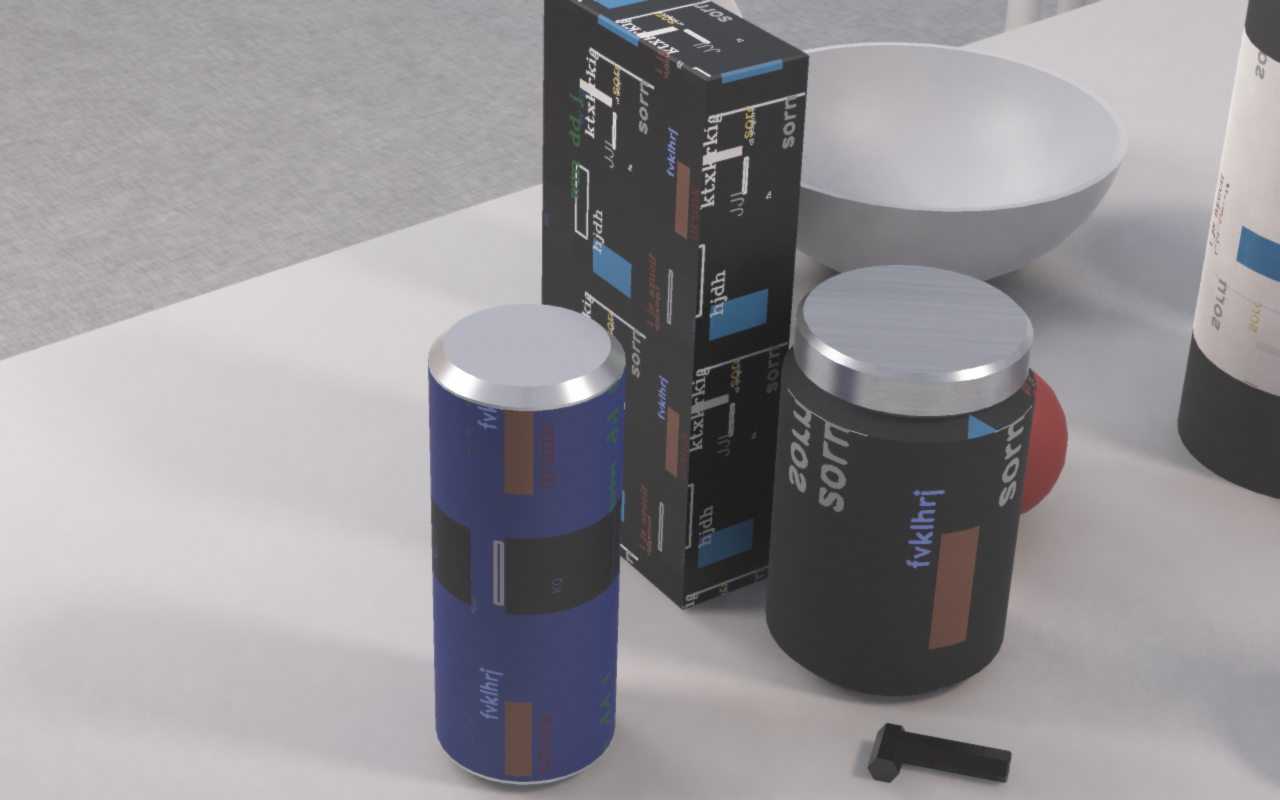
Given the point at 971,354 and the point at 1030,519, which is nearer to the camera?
the point at 971,354

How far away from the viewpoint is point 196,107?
2689 mm

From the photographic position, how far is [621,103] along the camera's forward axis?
703 millimetres

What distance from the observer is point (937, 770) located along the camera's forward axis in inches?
27.21

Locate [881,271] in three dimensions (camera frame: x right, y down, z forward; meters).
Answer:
(0.073, -0.039, 0.713)

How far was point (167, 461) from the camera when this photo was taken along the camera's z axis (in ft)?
2.702

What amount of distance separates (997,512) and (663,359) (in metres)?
0.112

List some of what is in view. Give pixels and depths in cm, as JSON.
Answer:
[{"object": "can", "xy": [526, 540], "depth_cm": 63.1}, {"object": "jar", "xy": [899, 478], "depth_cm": 67.4}]

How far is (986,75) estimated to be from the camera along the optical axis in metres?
1.017

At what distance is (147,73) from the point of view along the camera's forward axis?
109.01 inches

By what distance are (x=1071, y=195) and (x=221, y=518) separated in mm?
344

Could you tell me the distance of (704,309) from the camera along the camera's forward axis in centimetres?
70.1

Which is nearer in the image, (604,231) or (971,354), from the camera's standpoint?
(971,354)

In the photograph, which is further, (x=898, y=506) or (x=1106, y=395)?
(x=1106, y=395)

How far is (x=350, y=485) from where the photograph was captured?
814 mm

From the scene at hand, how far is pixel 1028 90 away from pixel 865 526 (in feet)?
1.239

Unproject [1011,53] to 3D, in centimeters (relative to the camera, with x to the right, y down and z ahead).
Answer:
(18.4, -17.2, 116.7)

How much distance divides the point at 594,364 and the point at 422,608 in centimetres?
16.2
